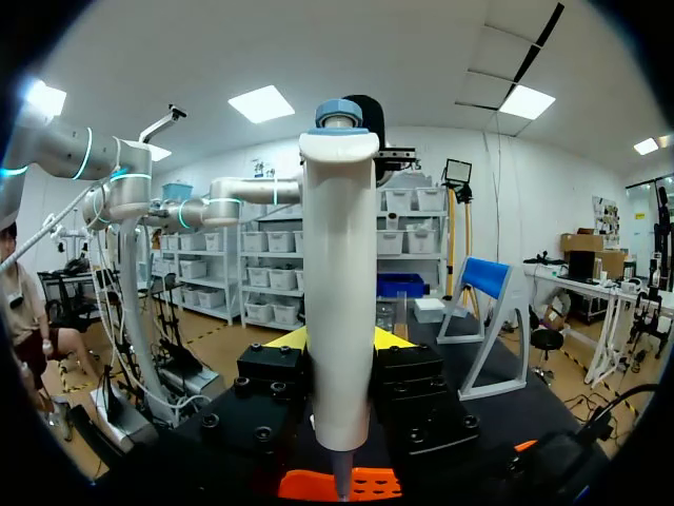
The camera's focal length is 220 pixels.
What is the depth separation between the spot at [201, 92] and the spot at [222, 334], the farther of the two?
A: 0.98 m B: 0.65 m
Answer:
B: 0.65 m
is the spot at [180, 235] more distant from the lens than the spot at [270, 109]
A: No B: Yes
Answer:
B: Yes
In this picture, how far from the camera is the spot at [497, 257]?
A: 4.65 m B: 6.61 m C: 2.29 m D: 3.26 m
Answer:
C: 2.29 m
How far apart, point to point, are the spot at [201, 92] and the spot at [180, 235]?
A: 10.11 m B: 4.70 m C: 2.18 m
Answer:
C: 2.18 m
